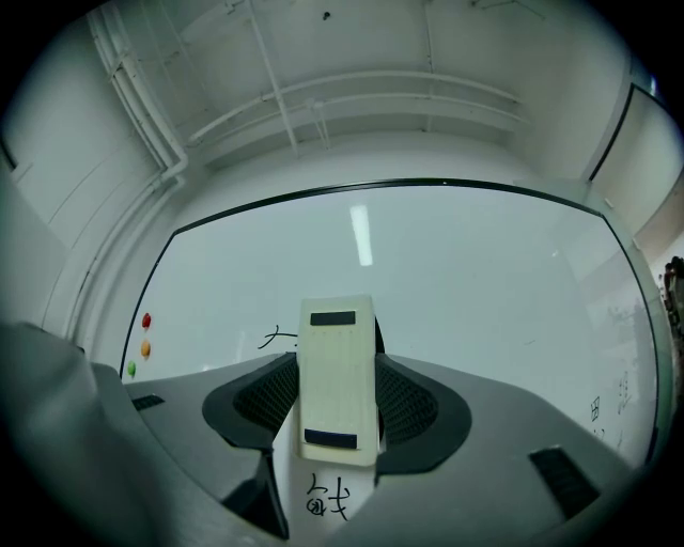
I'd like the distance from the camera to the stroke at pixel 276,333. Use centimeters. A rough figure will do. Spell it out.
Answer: Fourteen centimetres.
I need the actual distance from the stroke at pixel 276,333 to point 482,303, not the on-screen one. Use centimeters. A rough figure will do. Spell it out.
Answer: Nineteen centimetres.
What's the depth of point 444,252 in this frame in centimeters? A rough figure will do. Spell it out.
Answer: Fifteen centimetres.
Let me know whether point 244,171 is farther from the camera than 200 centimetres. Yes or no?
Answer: No.
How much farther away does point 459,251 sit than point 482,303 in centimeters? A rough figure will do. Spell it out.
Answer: Three centimetres.
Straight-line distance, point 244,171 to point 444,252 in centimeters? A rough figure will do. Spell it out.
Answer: One hundred ninety-three centimetres.
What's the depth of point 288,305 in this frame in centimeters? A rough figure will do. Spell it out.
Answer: Fifteen centimetres.
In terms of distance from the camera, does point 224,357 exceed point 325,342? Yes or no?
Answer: Yes.
